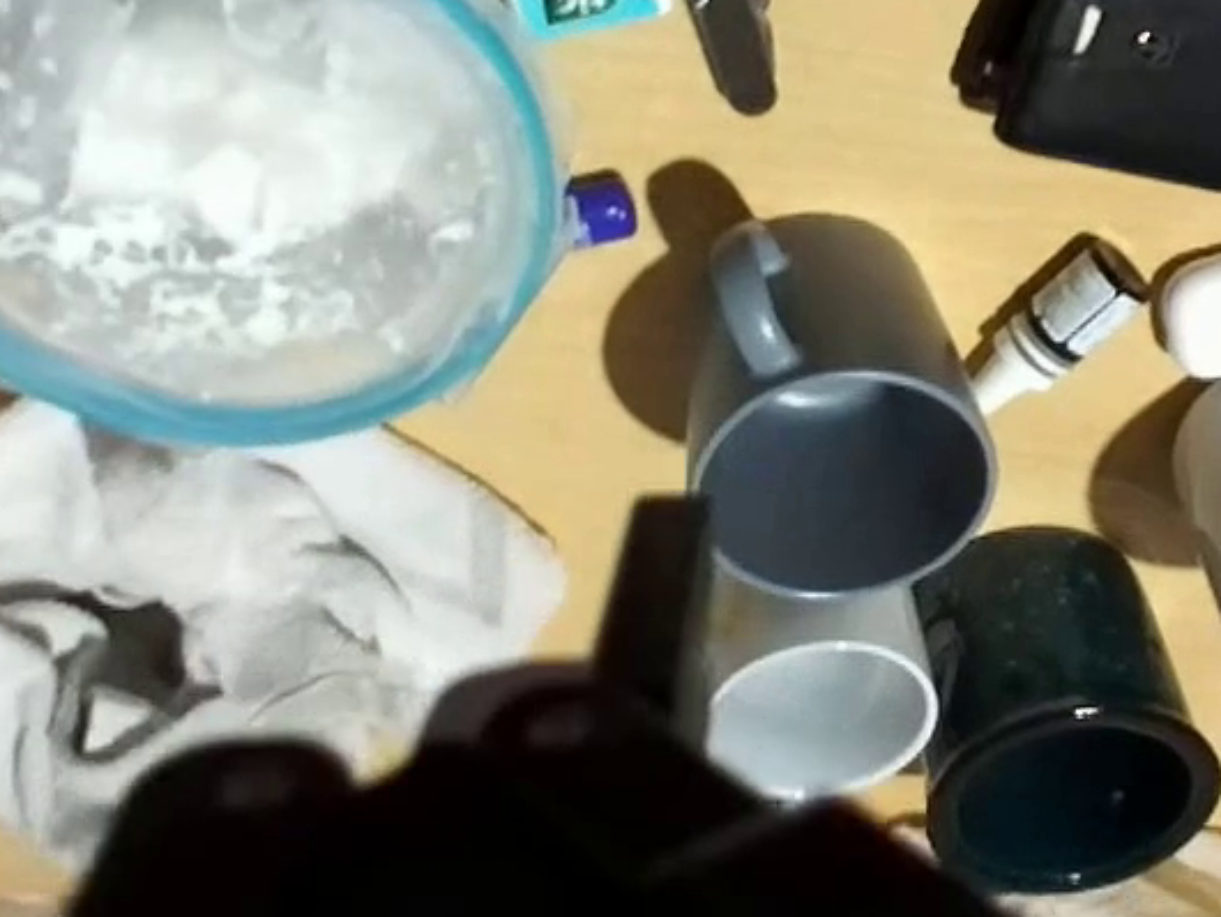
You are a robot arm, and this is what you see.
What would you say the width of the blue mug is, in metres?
0.083 meters

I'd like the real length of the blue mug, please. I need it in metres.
0.132 meters

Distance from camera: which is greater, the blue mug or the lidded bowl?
the blue mug

